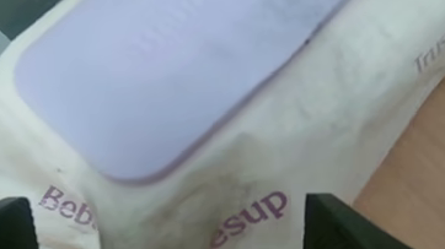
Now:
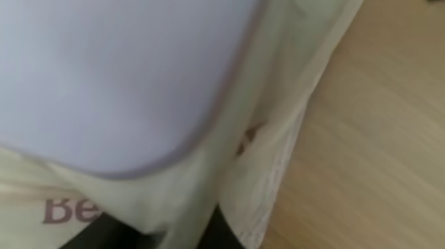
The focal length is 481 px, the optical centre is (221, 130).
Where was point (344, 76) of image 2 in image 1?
out of view
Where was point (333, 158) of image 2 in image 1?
[444, 199]
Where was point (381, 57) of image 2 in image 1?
out of view
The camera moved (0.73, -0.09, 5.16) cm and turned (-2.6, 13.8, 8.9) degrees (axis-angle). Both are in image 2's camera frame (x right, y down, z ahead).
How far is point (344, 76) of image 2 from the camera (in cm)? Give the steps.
In image 1: out of view, so can't triangulate
Depth ≈ 16.1 cm
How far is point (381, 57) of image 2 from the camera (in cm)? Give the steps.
In image 1: out of view, so can't triangulate
Depth ≈ 16.5 cm
